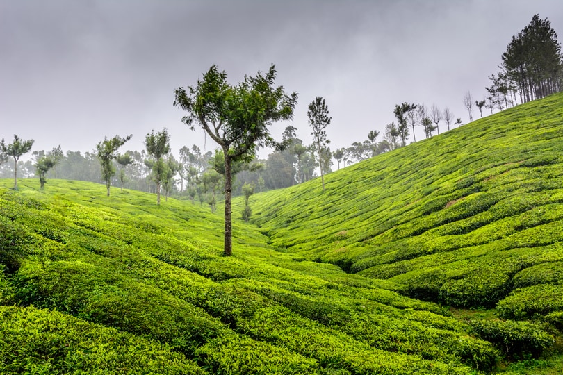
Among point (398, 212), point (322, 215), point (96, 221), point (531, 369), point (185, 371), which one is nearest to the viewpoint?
point (185, 371)

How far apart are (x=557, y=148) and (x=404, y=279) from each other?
27446 mm

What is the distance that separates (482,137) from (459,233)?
1400 inches

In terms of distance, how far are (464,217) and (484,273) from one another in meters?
9.86

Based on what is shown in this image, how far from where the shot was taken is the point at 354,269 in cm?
2338

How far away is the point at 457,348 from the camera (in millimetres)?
10148

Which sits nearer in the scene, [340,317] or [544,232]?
[340,317]

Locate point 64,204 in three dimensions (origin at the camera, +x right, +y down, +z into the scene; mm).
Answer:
(-20585, 1614, 22781)

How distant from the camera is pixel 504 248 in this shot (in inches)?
654

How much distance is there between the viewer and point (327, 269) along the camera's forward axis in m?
22.9

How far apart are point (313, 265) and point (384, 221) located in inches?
508

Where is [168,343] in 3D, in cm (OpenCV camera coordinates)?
(-378, 522, 804)

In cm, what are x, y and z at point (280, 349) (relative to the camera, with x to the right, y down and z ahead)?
(-4, 600, 888)

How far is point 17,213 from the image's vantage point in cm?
1375

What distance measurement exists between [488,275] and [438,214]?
11874 mm

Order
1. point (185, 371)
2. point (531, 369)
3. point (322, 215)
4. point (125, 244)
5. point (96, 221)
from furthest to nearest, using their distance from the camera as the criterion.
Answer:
point (322, 215) > point (96, 221) > point (125, 244) > point (531, 369) > point (185, 371)

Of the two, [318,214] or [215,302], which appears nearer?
[215,302]

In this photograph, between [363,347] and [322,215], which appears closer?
[363,347]

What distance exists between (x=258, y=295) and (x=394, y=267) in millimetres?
13473

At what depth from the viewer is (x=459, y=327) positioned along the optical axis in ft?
39.6

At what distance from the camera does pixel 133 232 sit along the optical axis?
19219 millimetres

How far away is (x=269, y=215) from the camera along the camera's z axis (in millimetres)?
72125

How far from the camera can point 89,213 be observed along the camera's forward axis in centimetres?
2197
